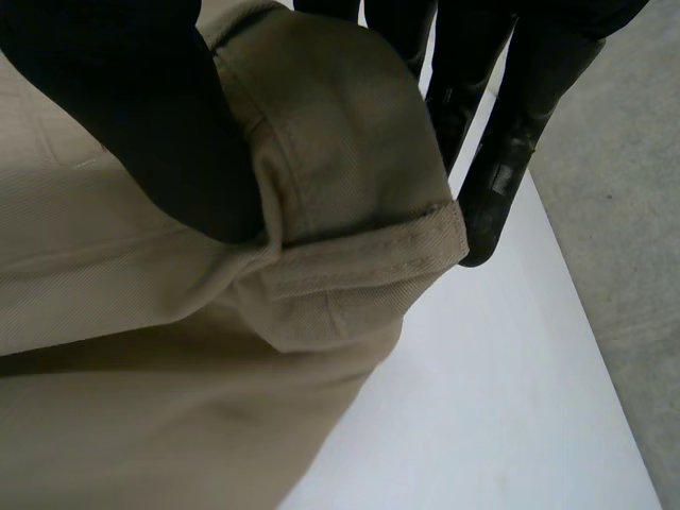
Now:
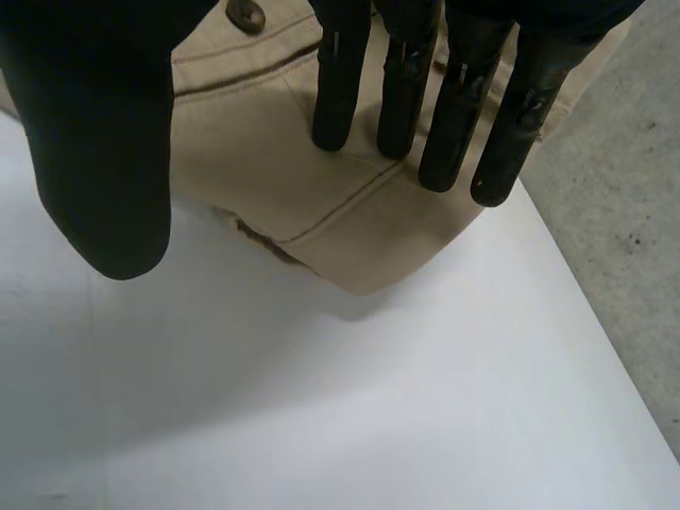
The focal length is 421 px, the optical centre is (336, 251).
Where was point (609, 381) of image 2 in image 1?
out of view
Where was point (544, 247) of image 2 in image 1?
[629, 470]
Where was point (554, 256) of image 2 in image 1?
[639, 482]
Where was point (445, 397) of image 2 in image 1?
out of view
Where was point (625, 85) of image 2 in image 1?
out of view
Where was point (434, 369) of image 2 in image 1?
out of view
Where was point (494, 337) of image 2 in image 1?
out of view
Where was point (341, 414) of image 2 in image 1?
out of view
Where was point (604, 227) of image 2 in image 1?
out of view
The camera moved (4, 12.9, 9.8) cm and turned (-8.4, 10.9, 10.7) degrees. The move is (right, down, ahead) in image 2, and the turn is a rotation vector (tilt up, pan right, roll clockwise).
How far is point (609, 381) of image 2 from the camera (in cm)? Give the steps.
Match in image 1: out of view, so can't triangulate
Depth by eye ≈ 41.4 cm
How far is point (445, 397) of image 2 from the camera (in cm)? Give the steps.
Match in image 1: out of view, so can't triangulate
Depth by eye ≈ 21.4 cm
